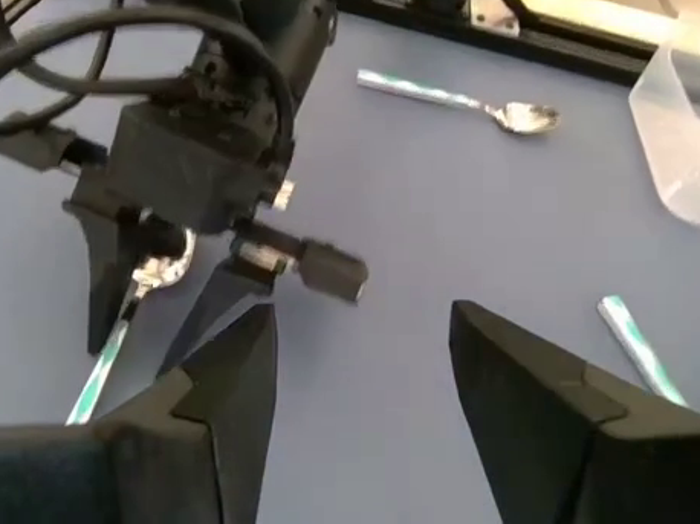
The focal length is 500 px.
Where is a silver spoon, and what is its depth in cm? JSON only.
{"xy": [520, 118], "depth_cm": 43.3}
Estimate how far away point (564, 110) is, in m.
0.470
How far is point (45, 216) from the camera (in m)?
0.315
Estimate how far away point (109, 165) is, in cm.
19.7
